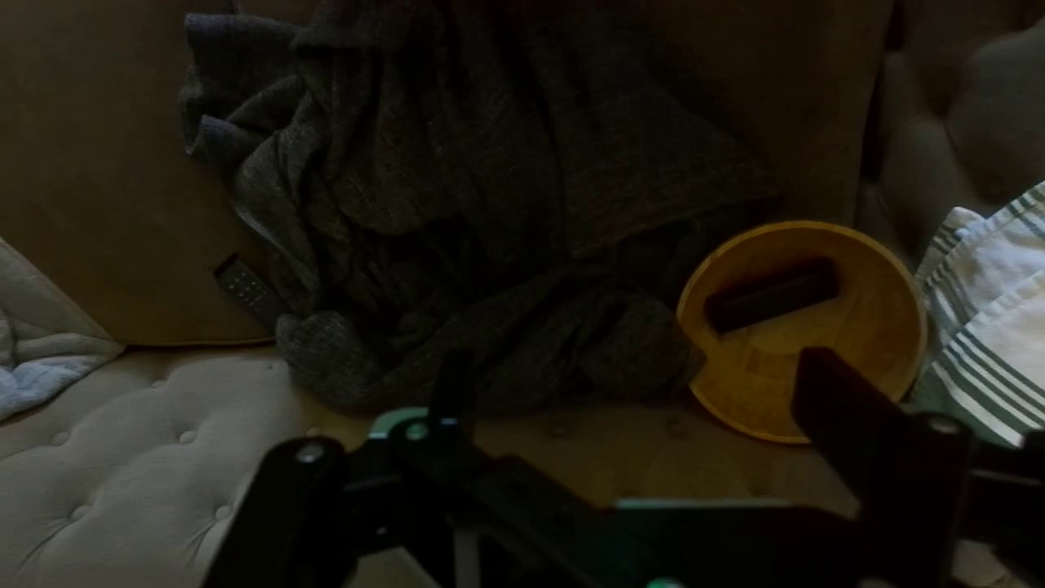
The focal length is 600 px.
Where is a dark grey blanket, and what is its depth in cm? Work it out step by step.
Position in the image: (457, 180)
Edge pixels: (233, 206), (775, 206)
Span in the image = 775 - 233 = 542 px
Actual span ≈ 68.9 cm
Distance from the camera = focal length · actual span / span in the image = 600 · 68.9 / 542 = 76.3 cm
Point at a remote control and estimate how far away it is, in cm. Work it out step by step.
Position in the image: (247, 291)
Edge pixels: (220, 264), (277, 319)
Span in the image = √((277 - 220)² + (319 - 264)²) = 79 px
Actual span ≈ 10.4 cm
Distance from the camera = focal length · actual span / span in the image = 600 · 10.4 / 79 = 79.0 cm
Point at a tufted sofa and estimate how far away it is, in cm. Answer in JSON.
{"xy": [146, 457], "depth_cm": 75.7}
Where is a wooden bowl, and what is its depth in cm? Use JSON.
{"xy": [873, 335], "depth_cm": 73.8}
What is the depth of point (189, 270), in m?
0.812
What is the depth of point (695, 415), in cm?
79.9
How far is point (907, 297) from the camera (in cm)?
66.2
